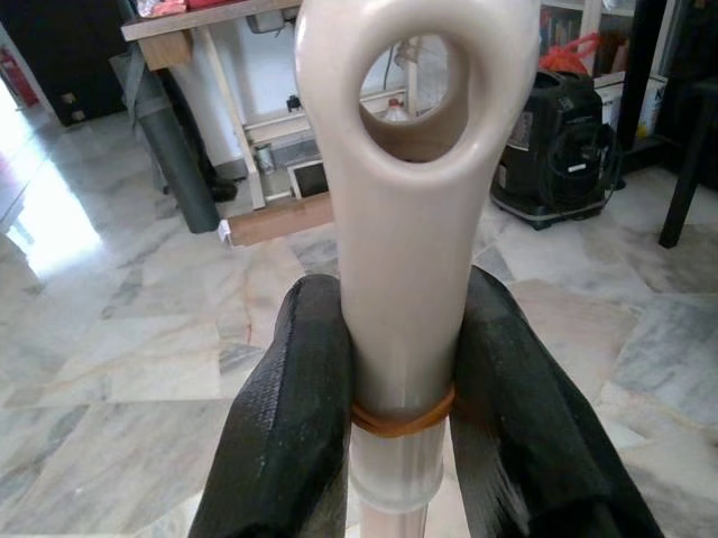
<question>please estimate depth for the cream plastic broom handle at 410,258
Answer in inches.</question>
<answer>Around 2.5 in</answer>
<question>Work out how far point 44,512 is from the camera's viewpoint. Answer in inches.</question>
<answer>Around 36.6 in</answer>
<question>Which is closest to the camera between point 663,396 and point 327,325?</question>
<answer>Point 327,325</answer>
<question>Depth-wise, which is further back, point 127,469 or point 669,446?</question>
<answer>Point 127,469</answer>
<question>How much distance separates the camera from point 169,419 in inches?</question>
<answer>Around 41.6 in</answer>
<question>Need depth of point 21,439 from the camera. Answer in inches.</question>
<answer>Around 42.5 in</answer>
